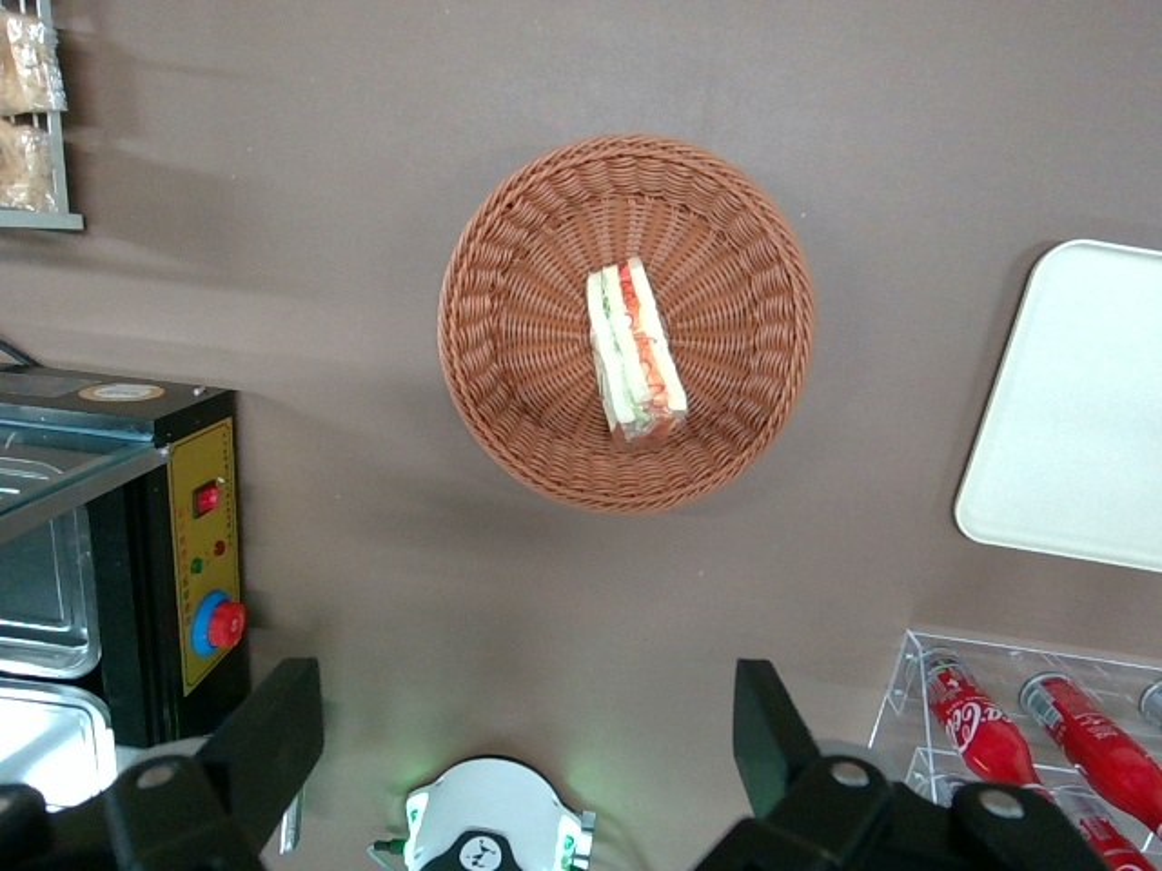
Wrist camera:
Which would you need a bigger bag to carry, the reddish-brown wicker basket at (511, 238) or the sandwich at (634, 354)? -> the reddish-brown wicker basket
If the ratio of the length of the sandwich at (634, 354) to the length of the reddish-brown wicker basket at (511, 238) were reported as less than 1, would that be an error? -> no
